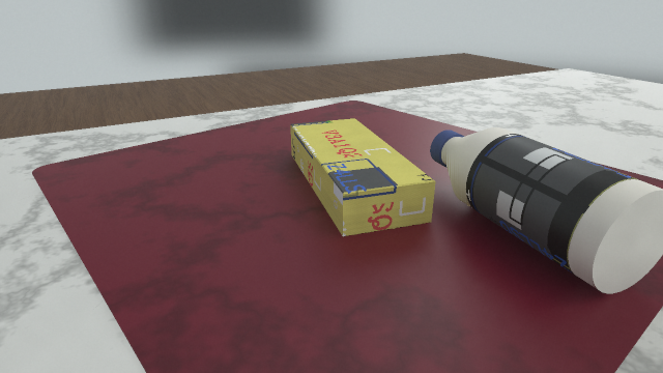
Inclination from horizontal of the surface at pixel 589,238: 76 degrees
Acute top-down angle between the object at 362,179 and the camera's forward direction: 17 degrees
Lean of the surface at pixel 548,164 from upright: 65 degrees
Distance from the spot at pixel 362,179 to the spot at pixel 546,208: 11.8 centimetres
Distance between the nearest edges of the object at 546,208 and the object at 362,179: 2.0 centimetres
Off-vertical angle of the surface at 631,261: 0 degrees
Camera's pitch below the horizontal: 25 degrees
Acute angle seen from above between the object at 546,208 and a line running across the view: 67 degrees
